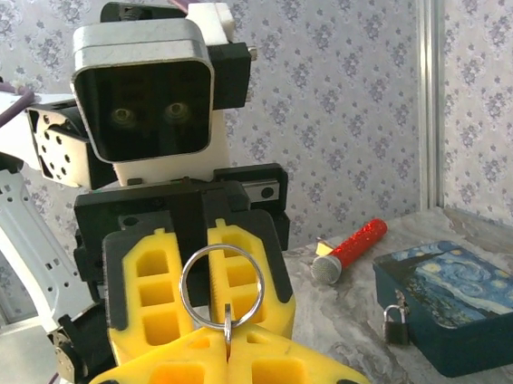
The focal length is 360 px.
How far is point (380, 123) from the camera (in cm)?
80.2
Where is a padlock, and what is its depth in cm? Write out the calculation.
Location: (395, 330)
Edges: (392, 304), (397, 345)
Size in the image = √((397 − 392)² + (345 − 304)²) = 41 px
Physical size ≈ 5.2 cm
Depth = focal length × physical size / size in the image = 360 × 5.2 / 41 = 45.7 cm
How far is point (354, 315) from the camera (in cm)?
54.1
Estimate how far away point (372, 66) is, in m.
0.76
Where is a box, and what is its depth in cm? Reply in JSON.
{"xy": [457, 296], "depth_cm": 42.4}
